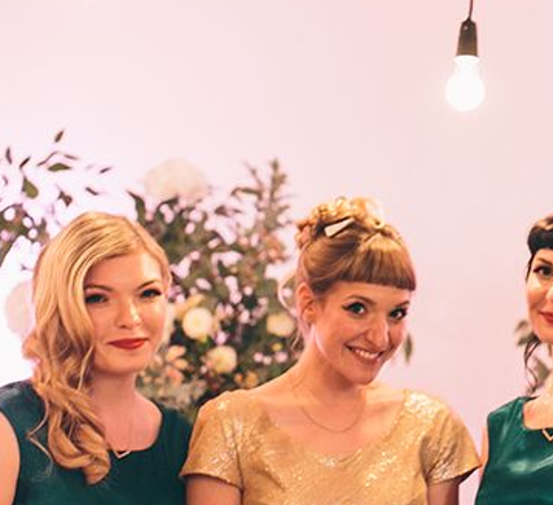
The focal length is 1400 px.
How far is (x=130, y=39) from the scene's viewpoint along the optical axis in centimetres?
606

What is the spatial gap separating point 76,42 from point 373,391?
3.07m

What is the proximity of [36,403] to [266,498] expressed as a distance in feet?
1.93

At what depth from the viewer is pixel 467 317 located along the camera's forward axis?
18.7ft

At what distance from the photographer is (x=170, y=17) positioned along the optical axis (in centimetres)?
604

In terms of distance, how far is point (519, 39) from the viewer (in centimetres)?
577

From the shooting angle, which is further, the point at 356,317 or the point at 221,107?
the point at 221,107

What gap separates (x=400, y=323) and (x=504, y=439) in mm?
379

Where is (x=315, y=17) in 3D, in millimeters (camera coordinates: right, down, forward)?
(167, -983, 5912)

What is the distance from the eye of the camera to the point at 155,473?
10.4ft

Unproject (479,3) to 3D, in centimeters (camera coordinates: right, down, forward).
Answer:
(84, -103, 579)

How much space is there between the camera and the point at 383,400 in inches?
136

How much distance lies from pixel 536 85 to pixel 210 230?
1.92m

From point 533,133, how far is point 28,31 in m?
2.20

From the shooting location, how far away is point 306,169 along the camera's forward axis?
5.87m

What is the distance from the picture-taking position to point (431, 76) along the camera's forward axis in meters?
5.82

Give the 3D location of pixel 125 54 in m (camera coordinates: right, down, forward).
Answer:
(-0.64, -0.84, 6.05)

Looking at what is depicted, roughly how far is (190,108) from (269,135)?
355 mm

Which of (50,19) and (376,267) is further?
(50,19)

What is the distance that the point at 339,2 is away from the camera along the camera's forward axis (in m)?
5.91
